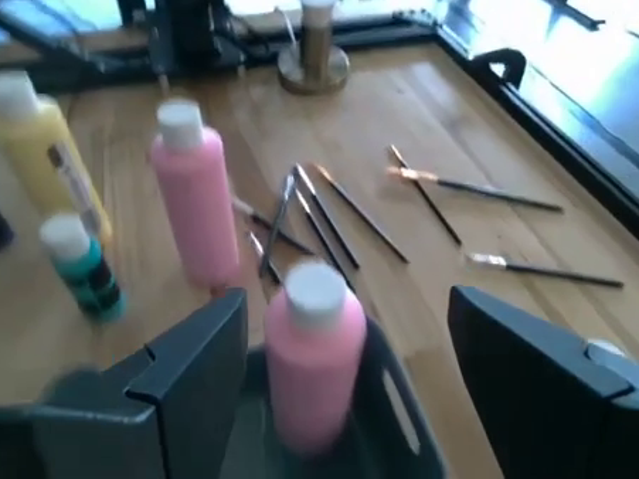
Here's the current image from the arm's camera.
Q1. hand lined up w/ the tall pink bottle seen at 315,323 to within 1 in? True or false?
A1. False

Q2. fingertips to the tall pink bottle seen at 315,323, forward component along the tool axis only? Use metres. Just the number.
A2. 0.075

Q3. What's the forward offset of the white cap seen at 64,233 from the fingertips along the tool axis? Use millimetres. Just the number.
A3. 190

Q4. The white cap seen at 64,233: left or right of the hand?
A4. left

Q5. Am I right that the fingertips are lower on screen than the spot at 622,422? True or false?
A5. False

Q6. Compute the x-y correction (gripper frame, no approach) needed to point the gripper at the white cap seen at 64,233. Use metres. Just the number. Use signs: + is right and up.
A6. -0.179, -0.058

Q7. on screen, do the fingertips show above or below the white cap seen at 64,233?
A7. Below

